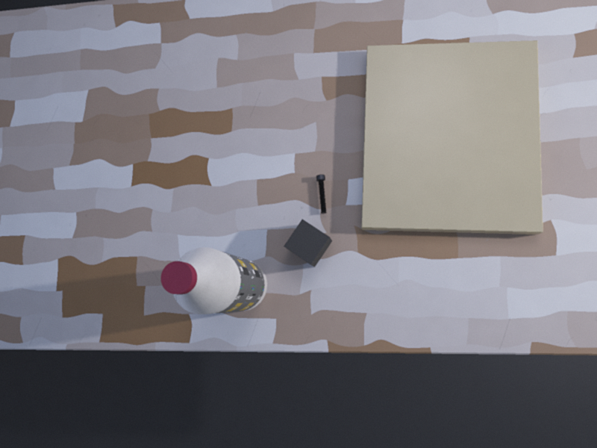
Okay, the bottle seen at 214,281 versus the box seen at 453,138: which one's closer to the camera?
A) the box B) the bottle
Answer:
B)
How far is the point at 398,301 from me, looking through this camera?
A) 61.4 centimeters B) 39.3 centimeters C) 25.2 centimeters D) 16.1 centimeters
Answer:
A)
does the bolt seen at 322,193 sit further than 30 centimeters away from the lens
A) No B) Yes
Answer:
B)
Depth ordering question: the point at 29,437 in front of the cube seen at 308,243 relative to the camera?
A) No B) Yes
Answer:
A)
Is the point at 27,130 more remote from the camera than the point at 371,113?
A) Yes B) No
Answer:
A)
is the camera less than 30 centimeters away from the point at 334,178
A) No B) Yes
Answer:
A)
